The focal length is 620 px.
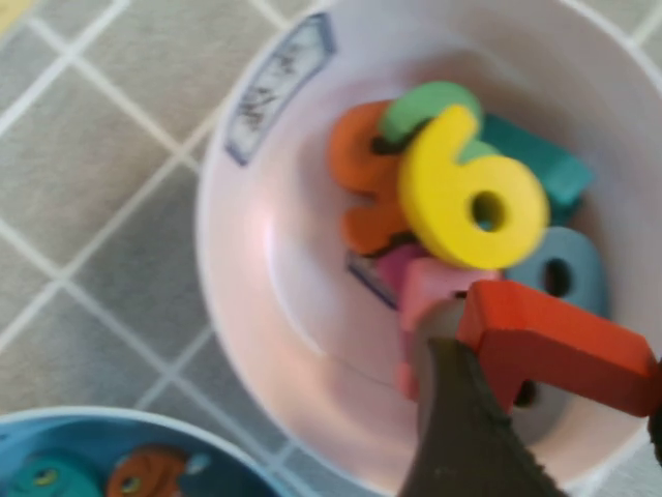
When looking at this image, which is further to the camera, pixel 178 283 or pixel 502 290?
pixel 178 283

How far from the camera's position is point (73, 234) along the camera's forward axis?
0.168 meters

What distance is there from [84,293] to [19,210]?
2.7 cm

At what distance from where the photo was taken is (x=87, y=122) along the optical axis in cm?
16.9

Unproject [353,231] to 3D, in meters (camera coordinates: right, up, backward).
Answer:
(0.008, 0.006, -0.163)

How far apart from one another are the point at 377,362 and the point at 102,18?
0.119 meters

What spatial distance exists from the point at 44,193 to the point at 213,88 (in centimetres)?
5.3

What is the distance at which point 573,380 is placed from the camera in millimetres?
107

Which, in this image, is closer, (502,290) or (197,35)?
(502,290)

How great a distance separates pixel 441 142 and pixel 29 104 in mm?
109

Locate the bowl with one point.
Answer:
[222,260]

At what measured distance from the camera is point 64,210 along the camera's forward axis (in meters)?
0.168

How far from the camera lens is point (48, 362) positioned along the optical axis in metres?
0.167

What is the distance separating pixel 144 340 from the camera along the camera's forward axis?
0.171 m

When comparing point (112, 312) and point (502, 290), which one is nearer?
point (502, 290)

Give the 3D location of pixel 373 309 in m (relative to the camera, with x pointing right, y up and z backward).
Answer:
(0.013, -0.014, -0.169)

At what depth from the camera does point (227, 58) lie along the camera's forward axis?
17.5 centimetres

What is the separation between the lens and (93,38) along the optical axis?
6.70 inches

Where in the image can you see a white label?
[280, 87]
